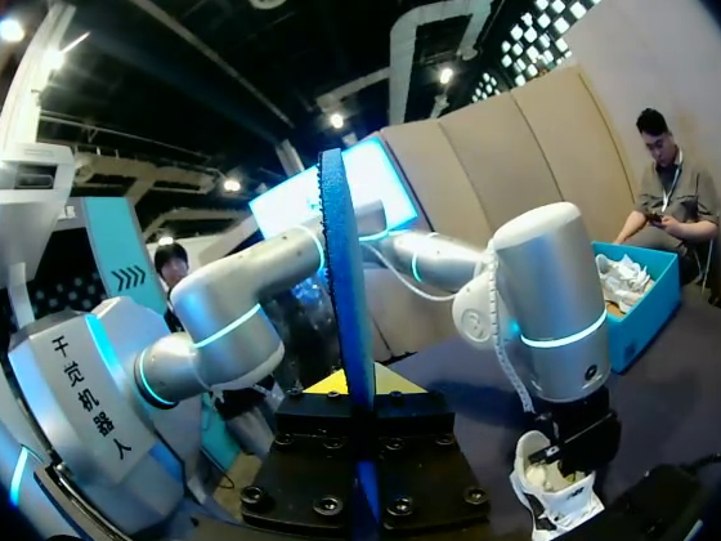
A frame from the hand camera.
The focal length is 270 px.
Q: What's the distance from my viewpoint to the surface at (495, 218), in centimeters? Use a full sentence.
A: The range from the camera to the surface at (495, 218) is 217.9 centimeters.
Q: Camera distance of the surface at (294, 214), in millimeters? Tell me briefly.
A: The depth of the surface at (294, 214) is 1838 millimeters.
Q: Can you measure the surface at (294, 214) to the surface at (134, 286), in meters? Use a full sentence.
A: The vector from the surface at (294, 214) to the surface at (134, 286) has a length of 1.641 meters.
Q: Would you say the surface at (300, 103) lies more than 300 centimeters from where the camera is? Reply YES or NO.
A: YES.
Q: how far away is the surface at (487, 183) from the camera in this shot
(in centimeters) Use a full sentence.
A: Measured from the camera, the surface at (487, 183) is 212.2 centimeters away.
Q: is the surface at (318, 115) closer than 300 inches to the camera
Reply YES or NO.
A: YES.
